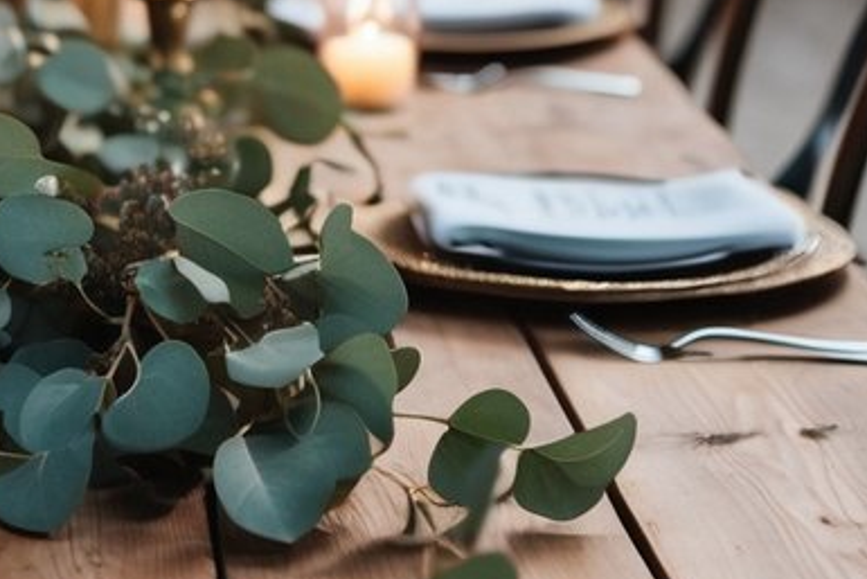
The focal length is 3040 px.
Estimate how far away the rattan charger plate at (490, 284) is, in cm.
196.8
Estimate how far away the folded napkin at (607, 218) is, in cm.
202.9
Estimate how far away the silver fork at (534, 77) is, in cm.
270.3
